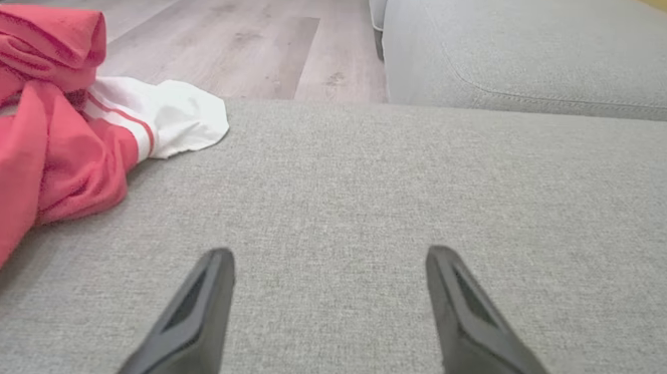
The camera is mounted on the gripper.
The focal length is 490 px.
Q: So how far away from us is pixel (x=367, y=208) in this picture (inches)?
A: 10.4 in
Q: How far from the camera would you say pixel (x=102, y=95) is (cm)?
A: 35.2 cm
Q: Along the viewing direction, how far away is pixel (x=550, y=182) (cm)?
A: 29.5 cm
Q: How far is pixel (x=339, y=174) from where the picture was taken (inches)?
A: 11.6 in
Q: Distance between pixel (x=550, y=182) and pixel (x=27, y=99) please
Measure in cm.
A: 29.2 cm
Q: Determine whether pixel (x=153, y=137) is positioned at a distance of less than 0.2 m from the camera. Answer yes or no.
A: No
